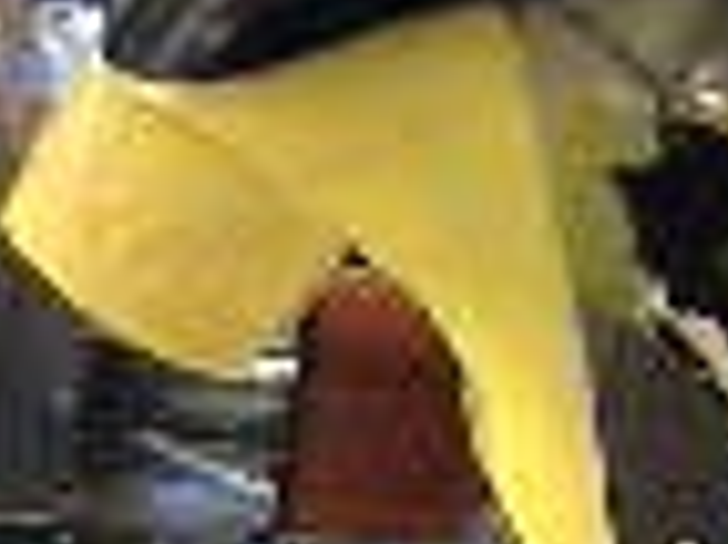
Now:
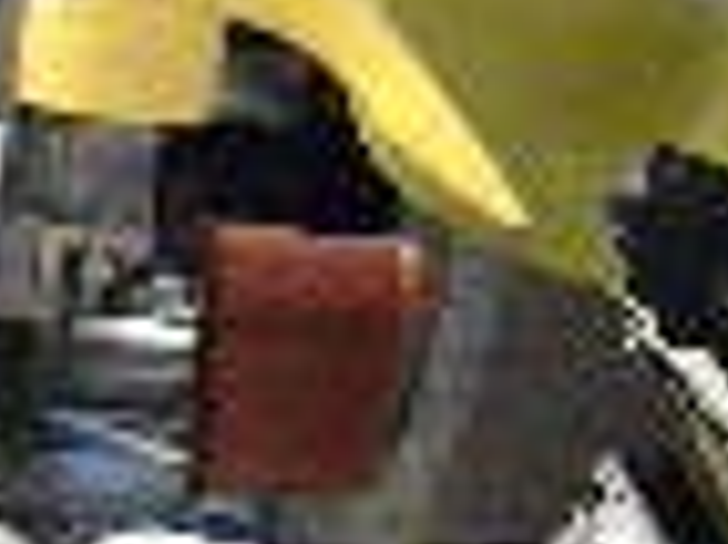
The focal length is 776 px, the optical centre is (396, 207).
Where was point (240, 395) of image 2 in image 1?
[331, 437]
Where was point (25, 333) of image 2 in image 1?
[116, 354]
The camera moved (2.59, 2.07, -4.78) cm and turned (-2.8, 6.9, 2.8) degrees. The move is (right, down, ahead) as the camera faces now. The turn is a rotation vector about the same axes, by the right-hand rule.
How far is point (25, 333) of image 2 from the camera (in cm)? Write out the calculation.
In image 1: (116, 354)
Lens distortion: too large to triangulate
Estimated depth ≈ 495.7 cm
